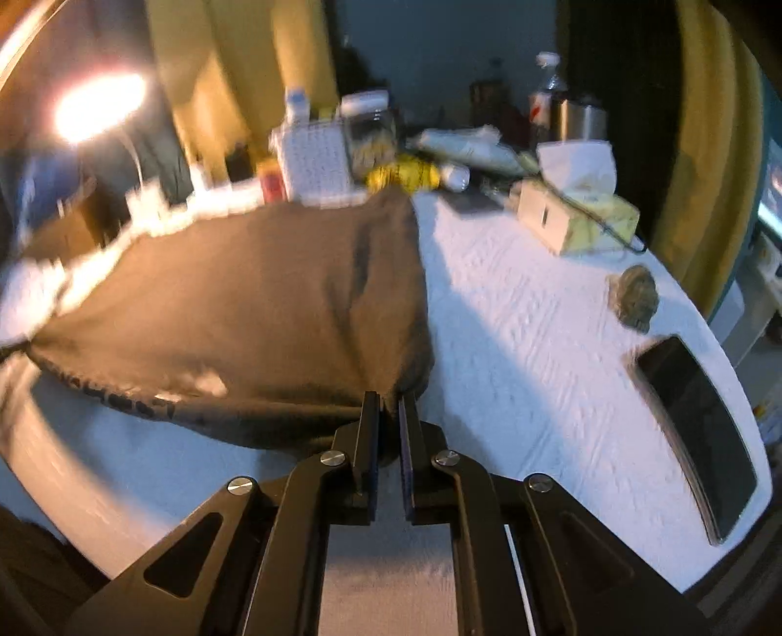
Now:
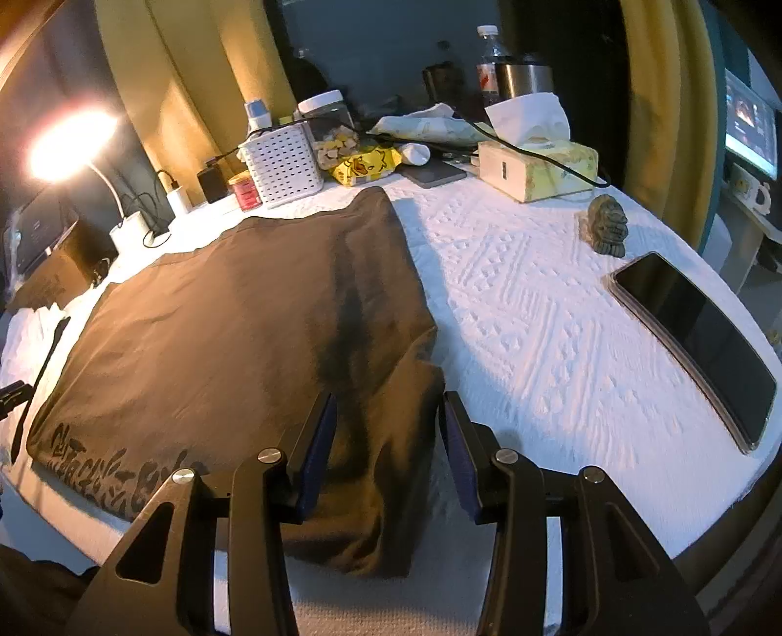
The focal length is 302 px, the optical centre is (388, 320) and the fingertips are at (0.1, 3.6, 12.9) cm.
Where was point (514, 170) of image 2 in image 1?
[555, 220]
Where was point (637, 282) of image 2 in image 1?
[655, 367]
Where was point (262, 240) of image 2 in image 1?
[281, 223]
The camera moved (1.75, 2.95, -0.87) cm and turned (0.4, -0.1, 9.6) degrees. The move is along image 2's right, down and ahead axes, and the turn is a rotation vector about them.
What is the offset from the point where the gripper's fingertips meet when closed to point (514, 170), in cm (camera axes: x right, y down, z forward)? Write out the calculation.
In image 1: (555, 220)
Lens distortion: too large to triangulate
Depth ≈ 25.7 cm
Right of the camera ≈ 12.6 cm
Down from the camera ≈ -14.9 cm
From the fingertips = (right, down, depth) − fingertips = (12.6, -14.9, 25.7) − (0.1, 3.6, 12.9) = (12.5, -18.5, 12.8) cm
Would closing now pinch that exact spot? no
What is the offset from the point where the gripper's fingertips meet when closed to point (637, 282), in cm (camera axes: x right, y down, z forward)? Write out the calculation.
In image 1: (655, 367)
Lens distortion: too large to triangulate
Depth ≈ 15.8 cm
Right of the camera ≈ 17.6 cm
Down from the camera ≈ -2.6 cm
From the fingertips = (right, down, depth) − fingertips = (17.6, -2.6, 15.8) − (0.1, 3.6, 12.9) = (17.5, -6.2, 2.9) cm
Would closing now pinch that exact spot? no
